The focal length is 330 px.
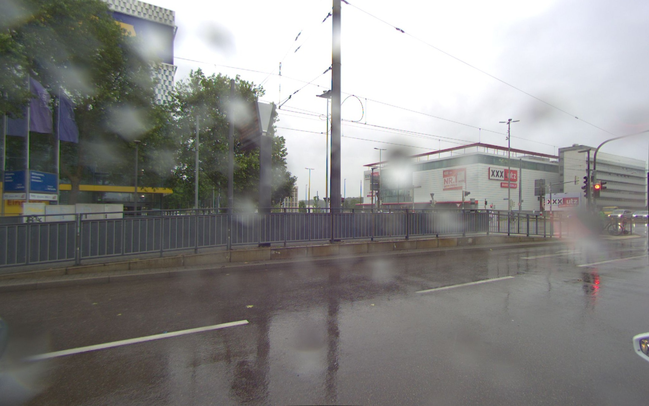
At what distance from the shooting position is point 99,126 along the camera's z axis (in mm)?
29395

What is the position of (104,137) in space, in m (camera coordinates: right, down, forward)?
(-20.41, -5.99, 30.56)

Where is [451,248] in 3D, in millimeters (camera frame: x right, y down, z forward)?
(4097, 1369, 10965)

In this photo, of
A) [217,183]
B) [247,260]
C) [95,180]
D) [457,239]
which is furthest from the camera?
[95,180]

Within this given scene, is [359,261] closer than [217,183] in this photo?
Yes

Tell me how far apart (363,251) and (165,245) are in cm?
506

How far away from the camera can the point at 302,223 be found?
8822mm

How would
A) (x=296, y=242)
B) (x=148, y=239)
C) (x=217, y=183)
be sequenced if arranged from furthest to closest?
(x=217, y=183), (x=296, y=242), (x=148, y=239)

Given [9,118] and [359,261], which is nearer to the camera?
[359,261]

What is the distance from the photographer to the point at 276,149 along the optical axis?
1512 inches

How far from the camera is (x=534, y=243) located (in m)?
13.3

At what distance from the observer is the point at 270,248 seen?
8208 millimetres

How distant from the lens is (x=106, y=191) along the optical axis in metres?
48.6

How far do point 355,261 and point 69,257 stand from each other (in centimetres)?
625

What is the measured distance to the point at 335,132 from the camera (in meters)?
9.76

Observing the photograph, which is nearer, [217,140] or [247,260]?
[247,260]

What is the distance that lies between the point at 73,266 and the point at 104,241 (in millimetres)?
647

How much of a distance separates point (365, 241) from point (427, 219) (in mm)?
2830

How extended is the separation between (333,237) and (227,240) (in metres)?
3.10

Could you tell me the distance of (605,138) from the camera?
1986 centimetres

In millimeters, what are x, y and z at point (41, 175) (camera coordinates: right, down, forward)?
(-22049, -2211, 25688)

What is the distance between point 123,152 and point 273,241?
3434cm

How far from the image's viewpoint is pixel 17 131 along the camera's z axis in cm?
2608
